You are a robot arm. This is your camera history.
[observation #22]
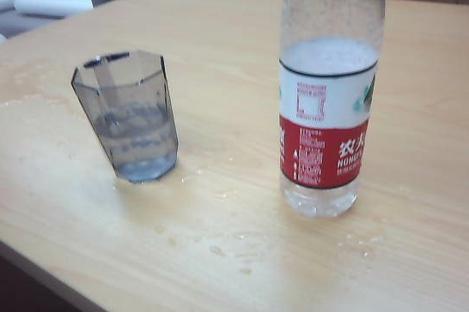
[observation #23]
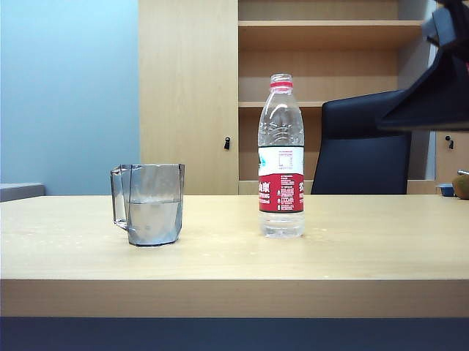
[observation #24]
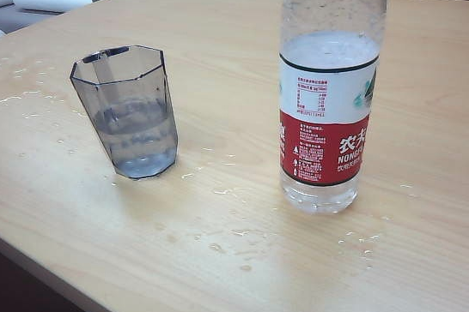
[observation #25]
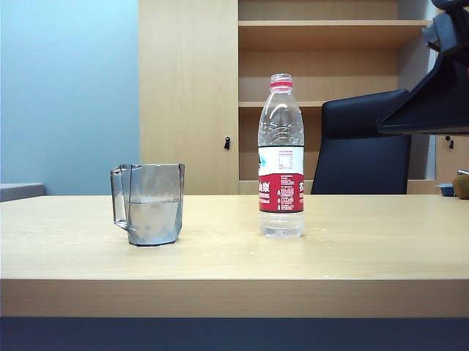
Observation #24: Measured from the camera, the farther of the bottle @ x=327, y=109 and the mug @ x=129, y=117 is the mug.
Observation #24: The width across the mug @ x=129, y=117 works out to 7.1 centimeters.
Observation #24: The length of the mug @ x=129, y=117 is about 12.3 centimeters.
